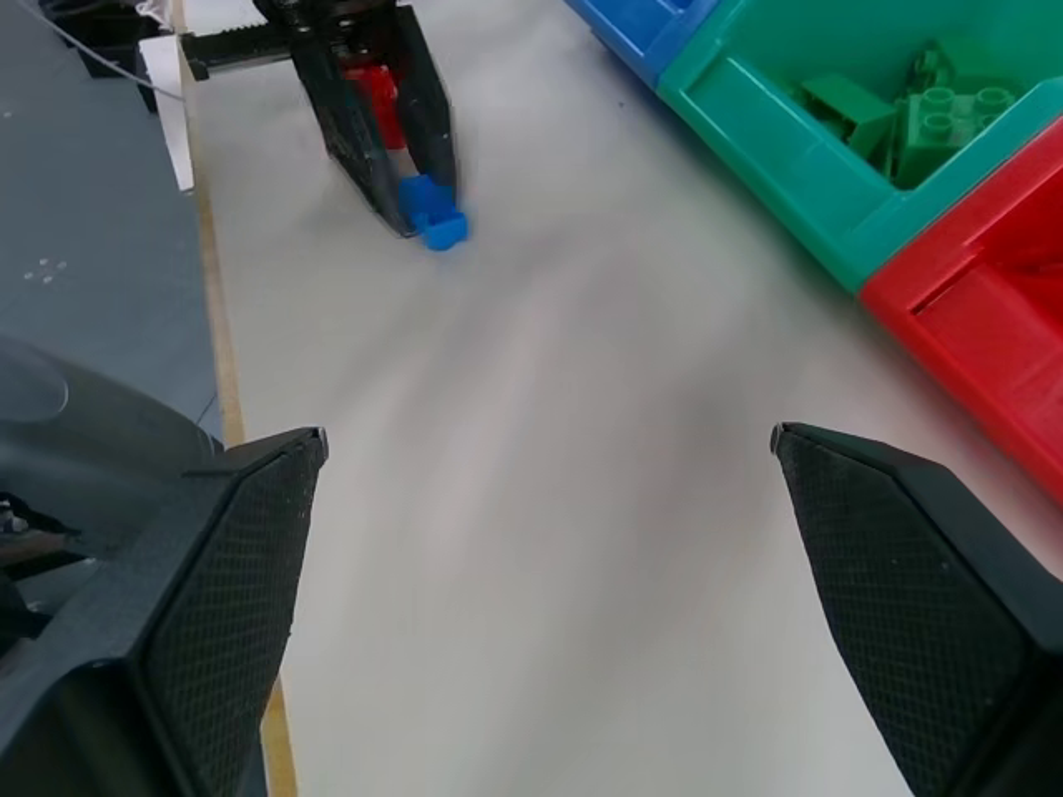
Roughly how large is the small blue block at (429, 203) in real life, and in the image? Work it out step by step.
Physical size ≈ 2.8 cm
Opposite edges: (416, 176), (451, 246)
Apparent size = sqrt((451 - 416)^2 + (246 - 176)^2) = 78 px
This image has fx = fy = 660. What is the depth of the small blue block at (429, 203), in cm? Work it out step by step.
Distance = focal length * physical size / apparent size = 660 * 2.8 / 78 = 23.7 cm
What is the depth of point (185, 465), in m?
0.428
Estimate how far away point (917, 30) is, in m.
0.271
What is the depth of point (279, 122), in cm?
29.3
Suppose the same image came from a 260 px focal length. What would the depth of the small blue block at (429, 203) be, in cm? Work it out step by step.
Distance = focal length * physical size / apparent size = 260 * 2.8 / 78 = 9.3 cm
